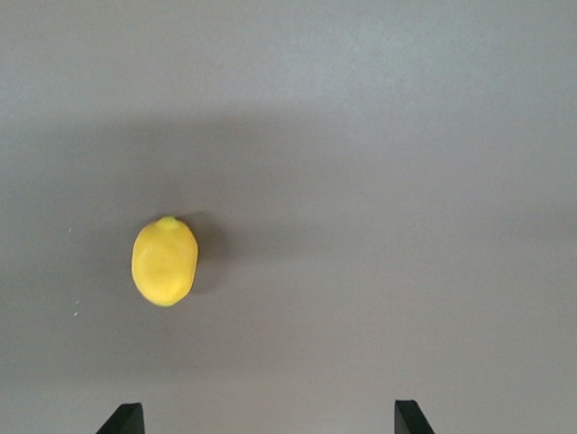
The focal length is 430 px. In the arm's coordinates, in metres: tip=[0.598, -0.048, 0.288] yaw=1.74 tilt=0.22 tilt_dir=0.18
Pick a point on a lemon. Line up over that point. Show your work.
Lemon: at (165, 262)
Where the gripper would land: (283, 218)
Error right in the image ≈ -0.110 m
Error up in the image ≈ -0.029 m
Image right, in the arm's axes = (cos(yaw), sin(yaw)) = (cos(1.74), sin(1.74)) = (-0.168, 0.986)
Image up, in the arm's axes = (-sin(yaw), cos(yaw)) = (-0.986, -0.168)
Move = error right · image right + error up · image up = -0.110 · (-0.168, 0.986) + (-0.029) · (-0.986, -0.168) = (0.047, -0.104) m
Goal = tip + move = (0.598, -0.048) + (0.047, -0.104) = (0.645, -0.152) m
Distance to move = √(0.047² + (-0.104)²) = 0.114 m
Already lined up (within 0.02 m)? 0.114 ≥ 0.02, so no
